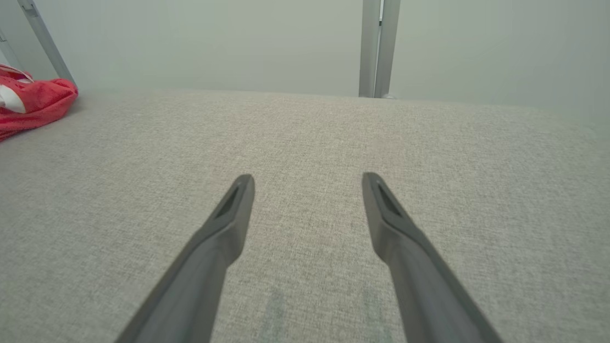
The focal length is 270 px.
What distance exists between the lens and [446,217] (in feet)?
0.586

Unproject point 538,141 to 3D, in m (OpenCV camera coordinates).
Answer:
(0.214, -0.027, 0.247)

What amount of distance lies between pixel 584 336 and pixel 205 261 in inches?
6.80

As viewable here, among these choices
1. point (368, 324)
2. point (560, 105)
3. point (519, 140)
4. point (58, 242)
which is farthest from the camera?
point (560, 105)

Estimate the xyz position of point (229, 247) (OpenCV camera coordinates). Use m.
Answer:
(-0.022, 0.023, 0.081)

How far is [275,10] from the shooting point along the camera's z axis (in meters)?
0.599

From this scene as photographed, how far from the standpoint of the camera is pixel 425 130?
0.269m

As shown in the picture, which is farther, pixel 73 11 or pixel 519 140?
pixel 73 11

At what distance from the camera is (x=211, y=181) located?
218mm

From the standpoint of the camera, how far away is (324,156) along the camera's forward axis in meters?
0.237

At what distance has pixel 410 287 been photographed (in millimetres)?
70

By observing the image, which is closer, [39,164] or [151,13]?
[39,164]

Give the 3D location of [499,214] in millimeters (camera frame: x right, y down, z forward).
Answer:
(127, 28, 179)

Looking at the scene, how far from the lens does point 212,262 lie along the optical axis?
0.072 metres

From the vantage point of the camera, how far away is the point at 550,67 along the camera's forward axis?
1.759 feet

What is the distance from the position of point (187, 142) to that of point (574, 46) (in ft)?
2.348

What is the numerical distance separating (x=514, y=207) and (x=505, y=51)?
0.524m

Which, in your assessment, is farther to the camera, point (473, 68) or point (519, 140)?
point (473, 68)

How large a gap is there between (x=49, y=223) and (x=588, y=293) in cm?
34.5

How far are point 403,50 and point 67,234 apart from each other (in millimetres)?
644

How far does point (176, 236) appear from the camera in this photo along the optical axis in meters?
0.178

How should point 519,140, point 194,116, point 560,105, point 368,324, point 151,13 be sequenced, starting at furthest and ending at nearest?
point 151,13 > point 560,105 > point 194,116 > point 519,140 > point 368,324

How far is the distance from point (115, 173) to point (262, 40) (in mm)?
527
